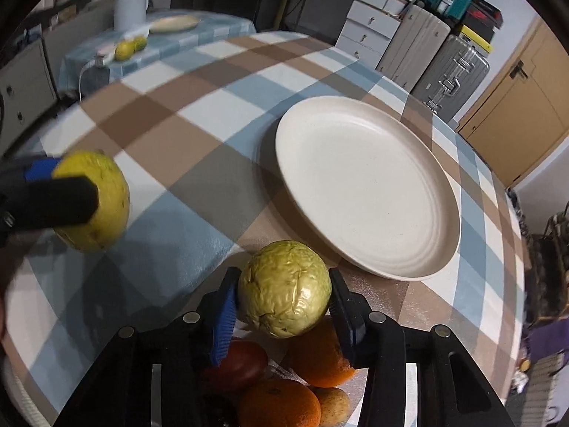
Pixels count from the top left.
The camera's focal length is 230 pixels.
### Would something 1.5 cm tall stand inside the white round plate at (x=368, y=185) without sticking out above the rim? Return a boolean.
true

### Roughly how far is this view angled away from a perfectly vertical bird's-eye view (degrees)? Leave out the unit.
32

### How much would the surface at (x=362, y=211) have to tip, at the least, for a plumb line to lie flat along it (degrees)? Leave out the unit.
90

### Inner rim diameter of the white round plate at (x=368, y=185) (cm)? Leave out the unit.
19.1

